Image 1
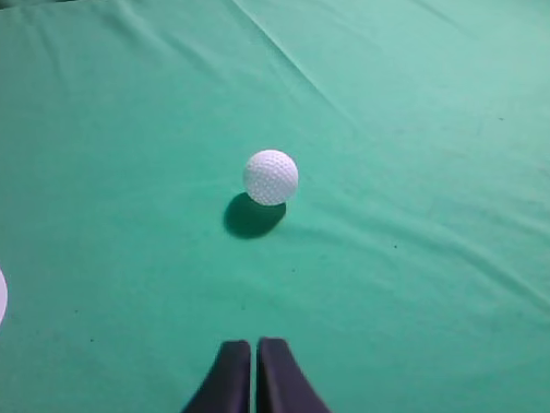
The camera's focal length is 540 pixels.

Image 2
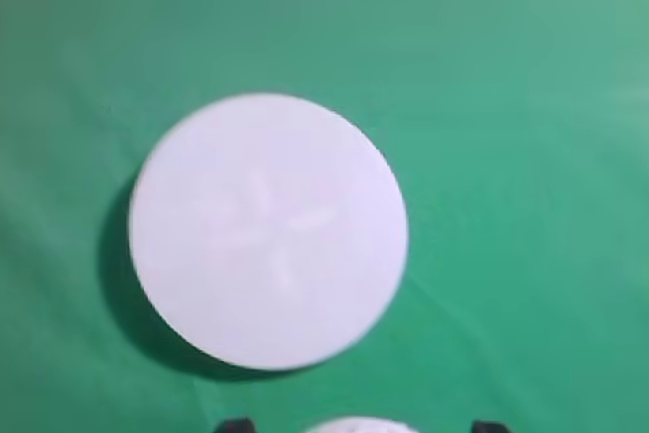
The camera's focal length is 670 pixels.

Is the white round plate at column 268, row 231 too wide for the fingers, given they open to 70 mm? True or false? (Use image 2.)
true

